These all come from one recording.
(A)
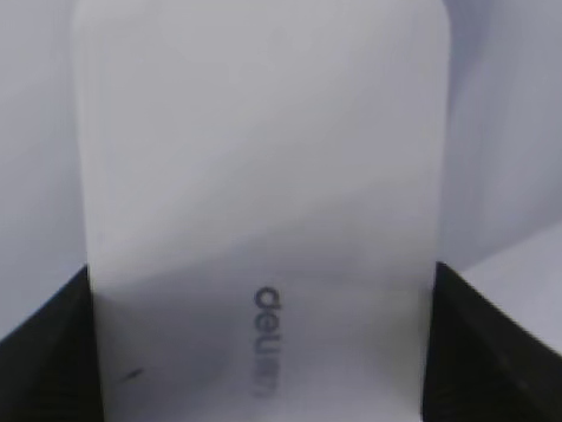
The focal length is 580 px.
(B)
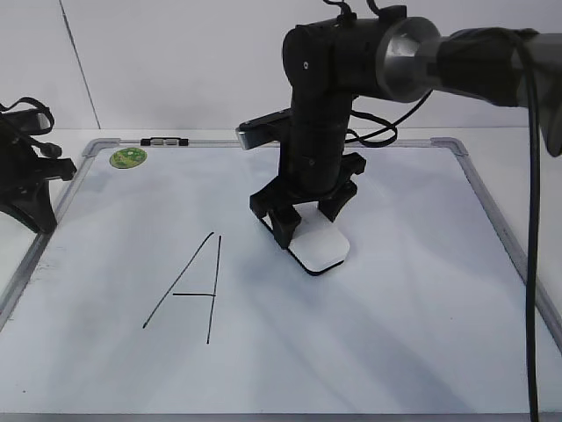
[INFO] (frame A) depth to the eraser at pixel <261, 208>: 3.9 inches.
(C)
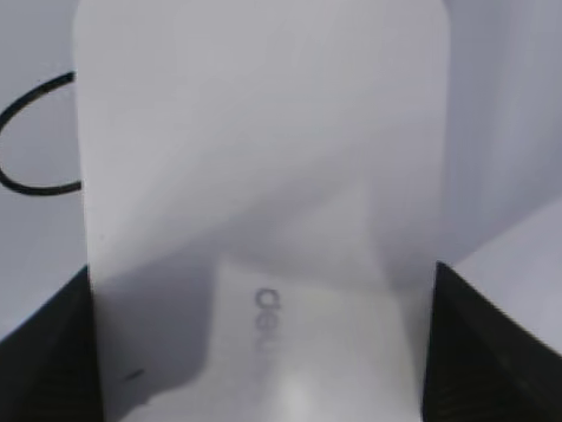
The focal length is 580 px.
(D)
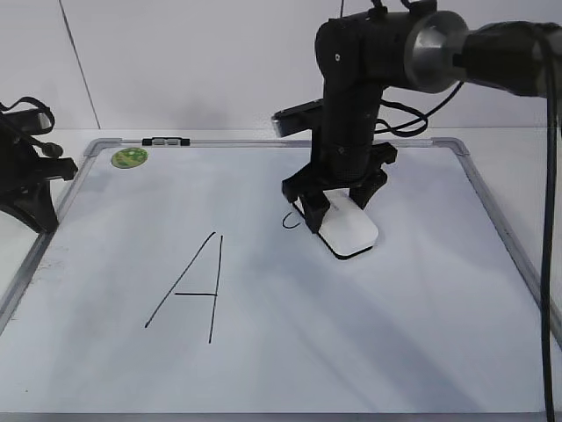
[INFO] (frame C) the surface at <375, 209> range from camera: 3.9 inches.
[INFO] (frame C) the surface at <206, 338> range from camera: 4.2 inches.
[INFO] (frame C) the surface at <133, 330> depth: 4.1 inches.
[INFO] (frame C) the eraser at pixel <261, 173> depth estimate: 3.8 inches.
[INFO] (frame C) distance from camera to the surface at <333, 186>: 3.9 inches.
